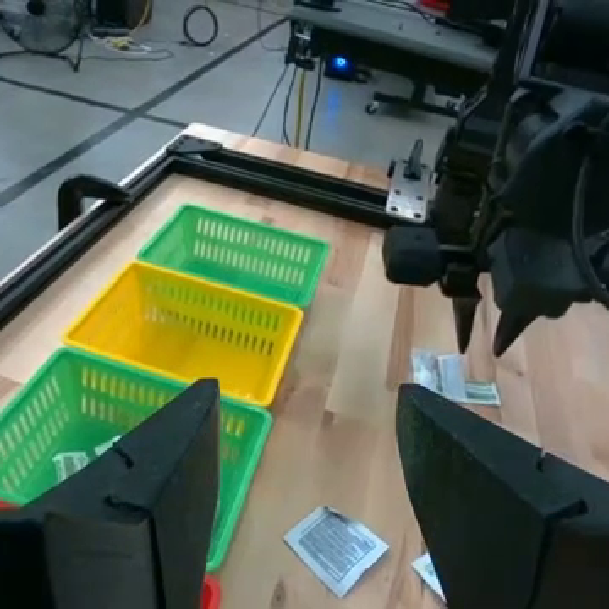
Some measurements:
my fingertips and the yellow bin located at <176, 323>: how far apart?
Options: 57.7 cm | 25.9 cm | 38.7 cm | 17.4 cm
38.7 cm

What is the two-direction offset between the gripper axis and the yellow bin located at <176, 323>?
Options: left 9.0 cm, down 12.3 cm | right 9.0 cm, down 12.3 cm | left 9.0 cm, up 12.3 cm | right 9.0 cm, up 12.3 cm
left 9.0 cm, down 12.3 cm

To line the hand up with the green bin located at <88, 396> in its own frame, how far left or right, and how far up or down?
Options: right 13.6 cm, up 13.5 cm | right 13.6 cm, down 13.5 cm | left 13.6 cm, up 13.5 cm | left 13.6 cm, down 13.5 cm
left 13.6 cm, down 13.5 cm

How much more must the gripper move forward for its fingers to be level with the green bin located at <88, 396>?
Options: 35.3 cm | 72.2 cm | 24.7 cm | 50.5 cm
24.7 cm

